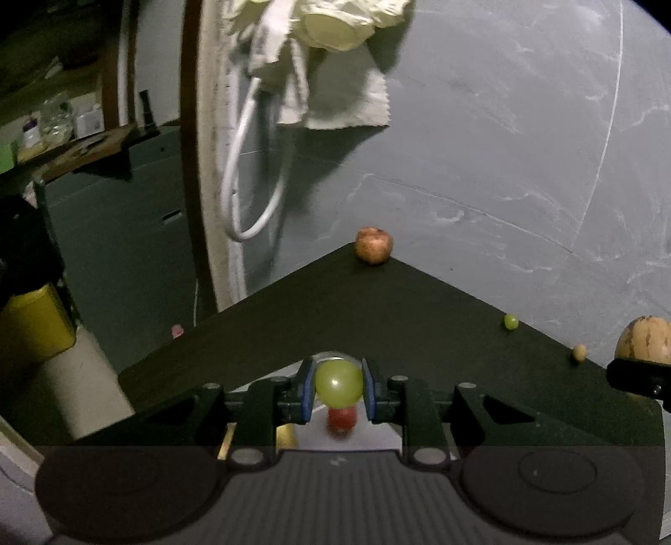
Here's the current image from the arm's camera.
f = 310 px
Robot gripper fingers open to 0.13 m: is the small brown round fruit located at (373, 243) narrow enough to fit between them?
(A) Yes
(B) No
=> A
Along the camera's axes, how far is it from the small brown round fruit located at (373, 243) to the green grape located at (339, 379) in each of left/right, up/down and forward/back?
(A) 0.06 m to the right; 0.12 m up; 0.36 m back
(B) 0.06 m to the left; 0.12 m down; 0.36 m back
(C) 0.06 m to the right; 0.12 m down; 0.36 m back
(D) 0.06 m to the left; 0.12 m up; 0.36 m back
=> B
